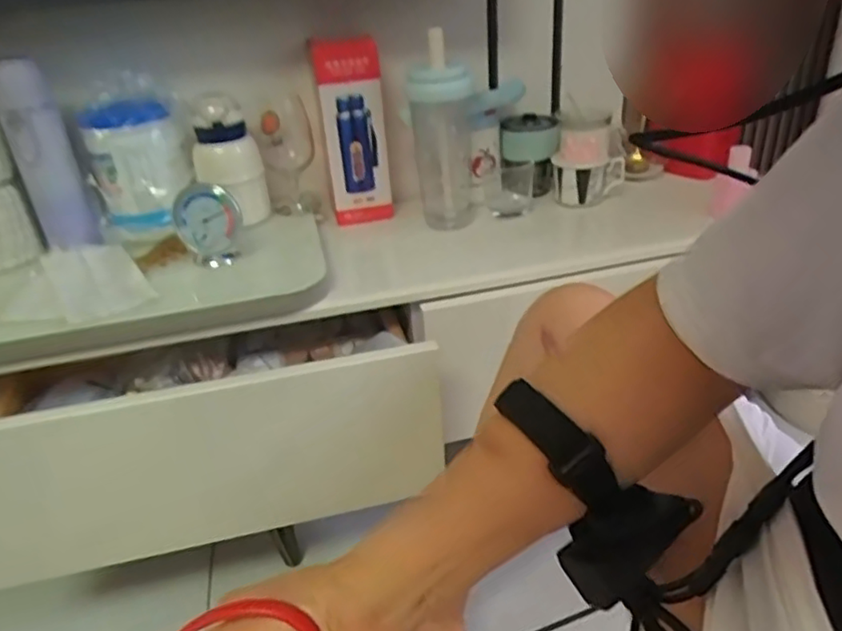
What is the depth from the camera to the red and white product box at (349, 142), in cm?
90.2
